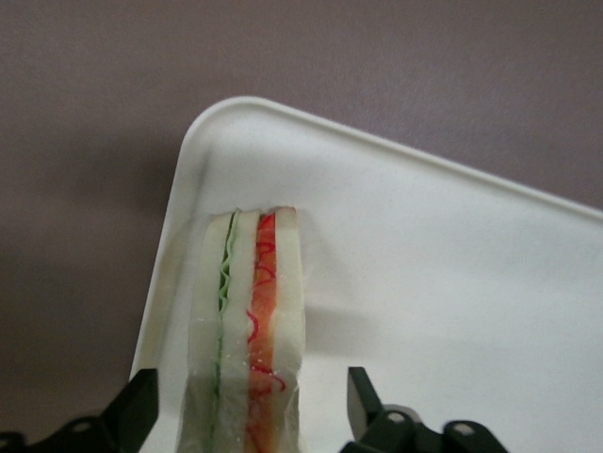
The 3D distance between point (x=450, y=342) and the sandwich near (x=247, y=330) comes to 130 mm.
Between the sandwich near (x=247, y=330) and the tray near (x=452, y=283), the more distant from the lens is the tray.
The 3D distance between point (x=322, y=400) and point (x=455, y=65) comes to 205 mm.
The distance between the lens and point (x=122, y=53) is 183 mm.
